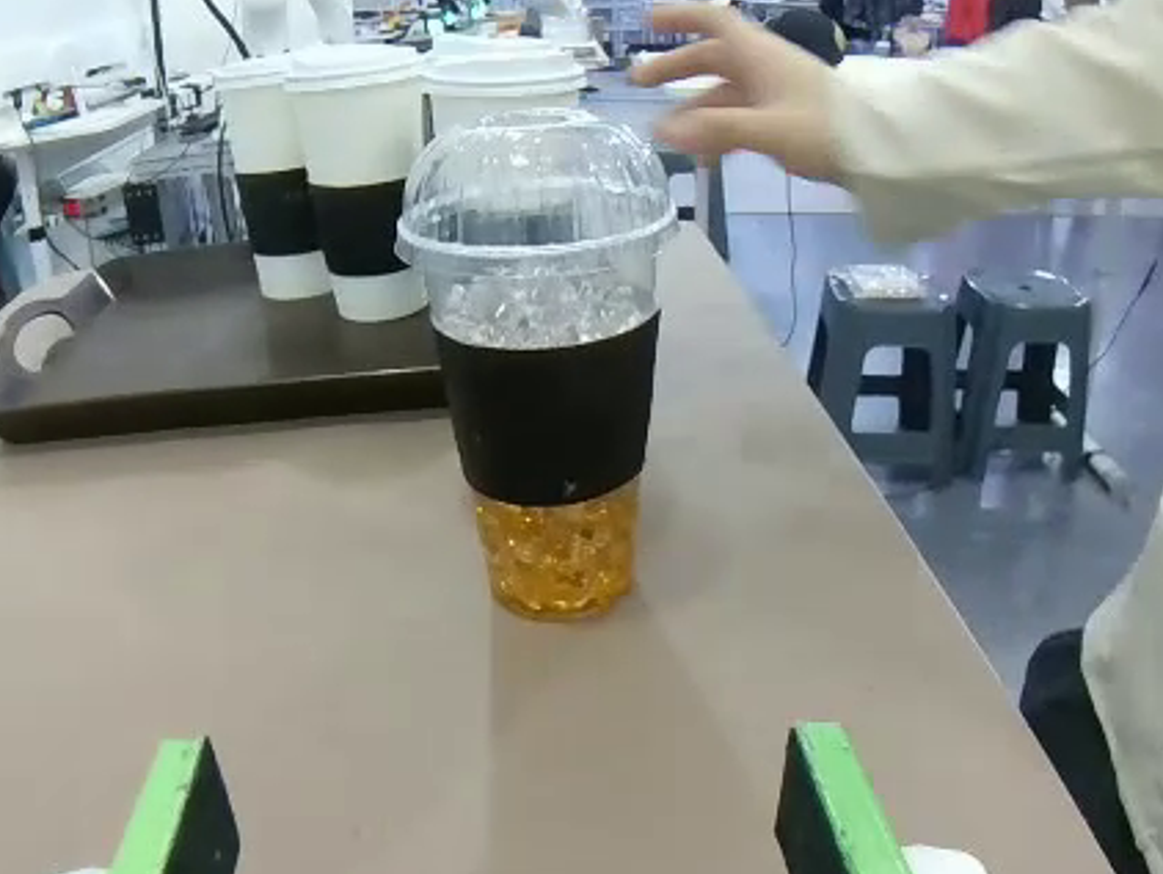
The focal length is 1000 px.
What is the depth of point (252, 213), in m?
0.643
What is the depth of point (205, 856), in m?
0.109
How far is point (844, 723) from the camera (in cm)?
31.1
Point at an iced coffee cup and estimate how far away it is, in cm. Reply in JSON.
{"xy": [538, 224], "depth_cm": 28.8}
